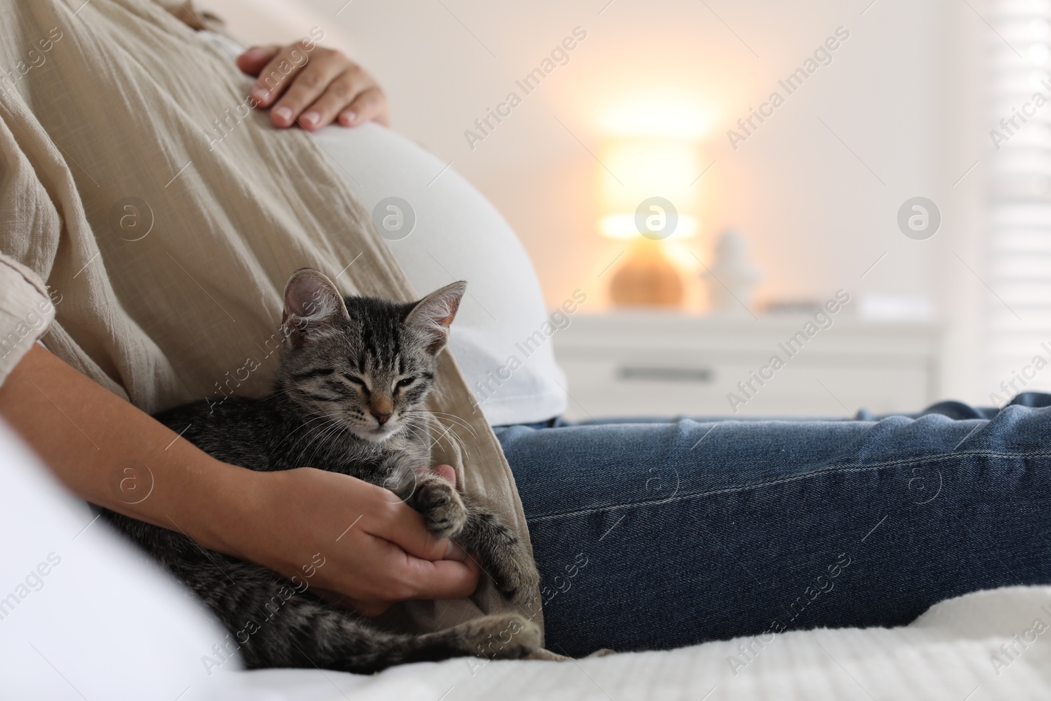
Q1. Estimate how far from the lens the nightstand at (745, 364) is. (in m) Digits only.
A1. 1.72

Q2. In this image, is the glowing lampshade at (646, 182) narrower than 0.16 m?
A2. No

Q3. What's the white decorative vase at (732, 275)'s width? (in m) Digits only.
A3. 0.12

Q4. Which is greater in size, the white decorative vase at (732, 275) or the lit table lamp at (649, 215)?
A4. lit table lamp

